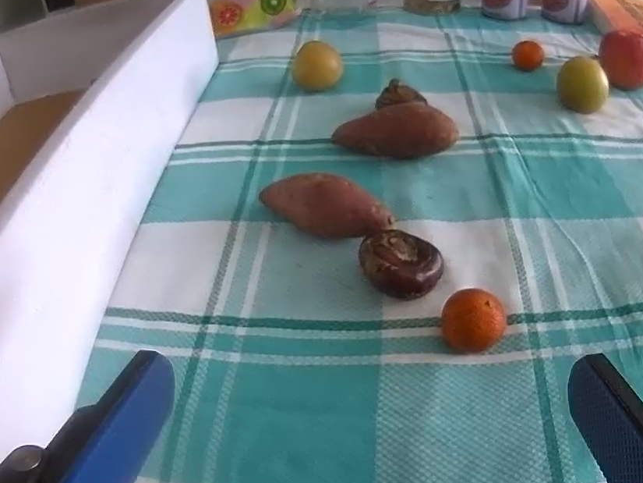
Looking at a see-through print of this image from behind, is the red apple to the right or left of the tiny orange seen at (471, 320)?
left
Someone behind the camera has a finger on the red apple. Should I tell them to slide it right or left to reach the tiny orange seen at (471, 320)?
left
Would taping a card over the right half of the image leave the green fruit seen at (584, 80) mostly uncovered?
no
